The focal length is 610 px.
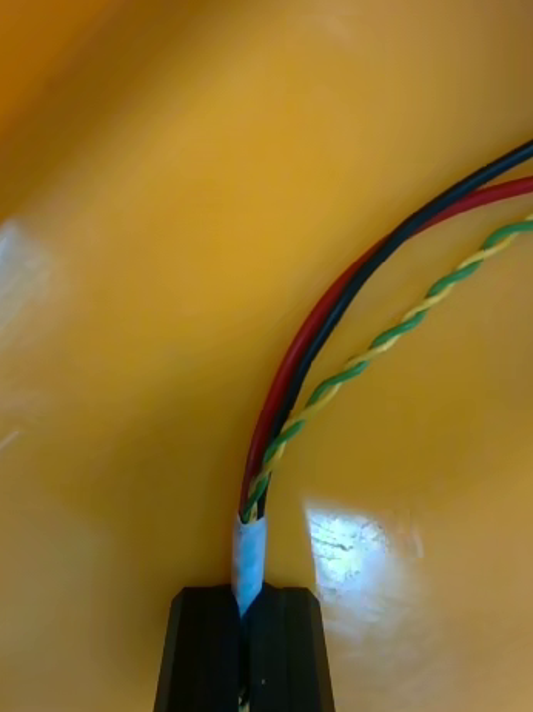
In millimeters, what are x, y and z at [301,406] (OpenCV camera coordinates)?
(5, 7, 86)

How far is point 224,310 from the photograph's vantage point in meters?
0.080

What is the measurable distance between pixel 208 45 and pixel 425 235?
35 millimetres

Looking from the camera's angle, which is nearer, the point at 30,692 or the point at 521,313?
the point at 521,313

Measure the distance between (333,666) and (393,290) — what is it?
2.66 inches

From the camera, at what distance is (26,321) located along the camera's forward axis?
7.9cm

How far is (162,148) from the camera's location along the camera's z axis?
71 mm

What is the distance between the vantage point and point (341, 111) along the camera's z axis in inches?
2.76

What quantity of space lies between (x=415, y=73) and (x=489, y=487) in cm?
6.0

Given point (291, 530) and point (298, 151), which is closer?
point (298, 151)

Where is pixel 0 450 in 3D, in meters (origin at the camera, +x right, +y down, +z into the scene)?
(-0.038, 0.014, 0.088)

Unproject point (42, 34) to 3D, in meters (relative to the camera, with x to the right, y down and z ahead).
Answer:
(-0.026, -0.038, 0.067)

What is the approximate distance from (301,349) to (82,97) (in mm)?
42

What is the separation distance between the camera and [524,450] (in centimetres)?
9.0

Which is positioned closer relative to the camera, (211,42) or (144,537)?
(211,42)

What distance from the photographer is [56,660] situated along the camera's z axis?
0.105m

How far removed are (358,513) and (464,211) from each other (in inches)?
1.85

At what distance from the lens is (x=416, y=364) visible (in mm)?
84

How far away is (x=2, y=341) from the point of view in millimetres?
81

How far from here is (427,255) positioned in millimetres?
78
